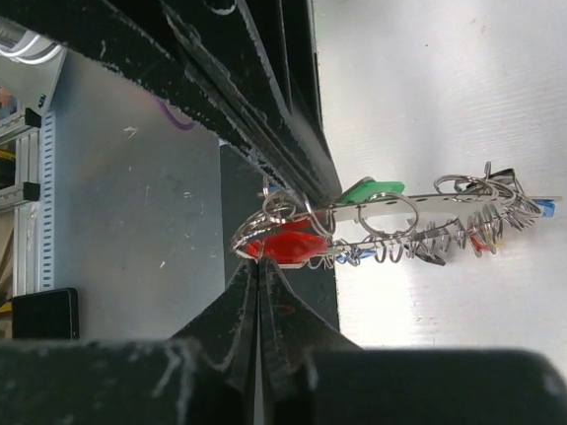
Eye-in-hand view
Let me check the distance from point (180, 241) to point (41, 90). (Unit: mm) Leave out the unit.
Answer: 378
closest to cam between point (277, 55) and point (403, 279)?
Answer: point (277, 55)
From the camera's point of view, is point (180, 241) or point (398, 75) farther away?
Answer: point (180, 241)
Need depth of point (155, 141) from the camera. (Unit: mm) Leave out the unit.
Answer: 532
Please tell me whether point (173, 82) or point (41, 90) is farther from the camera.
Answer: point (41, 90)
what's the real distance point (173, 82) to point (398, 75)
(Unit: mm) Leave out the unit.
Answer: 299
